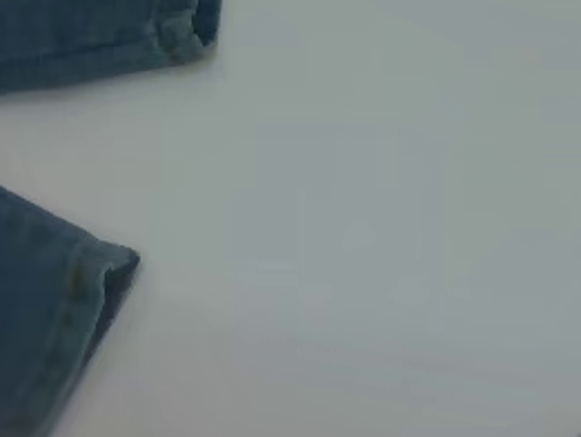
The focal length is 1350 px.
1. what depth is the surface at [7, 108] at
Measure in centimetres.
60.0
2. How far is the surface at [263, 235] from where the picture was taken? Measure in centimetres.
55.2
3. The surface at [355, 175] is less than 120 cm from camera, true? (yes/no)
Yes.
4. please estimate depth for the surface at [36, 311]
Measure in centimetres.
52.7
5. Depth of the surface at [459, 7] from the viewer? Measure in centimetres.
62.3
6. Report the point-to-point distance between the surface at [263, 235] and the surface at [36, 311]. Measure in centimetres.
9.3
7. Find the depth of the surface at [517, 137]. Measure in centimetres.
57.3
